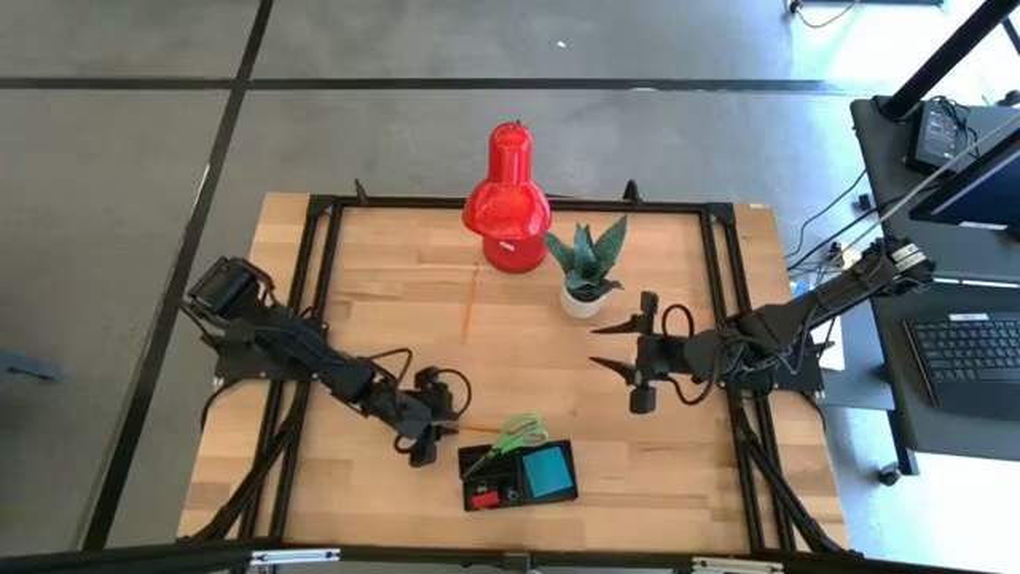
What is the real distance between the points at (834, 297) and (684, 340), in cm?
20.8
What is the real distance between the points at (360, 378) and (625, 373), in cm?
42.1
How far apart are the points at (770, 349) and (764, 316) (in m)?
0.05
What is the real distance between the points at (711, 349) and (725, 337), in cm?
2.5
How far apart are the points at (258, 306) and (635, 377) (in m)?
0.58
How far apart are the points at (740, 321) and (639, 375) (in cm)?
16.4
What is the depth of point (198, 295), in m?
0.66
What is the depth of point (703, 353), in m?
0.66
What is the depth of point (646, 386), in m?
0.77
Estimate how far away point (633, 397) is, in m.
0.76
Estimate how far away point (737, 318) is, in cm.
72.2
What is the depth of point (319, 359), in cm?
75.7
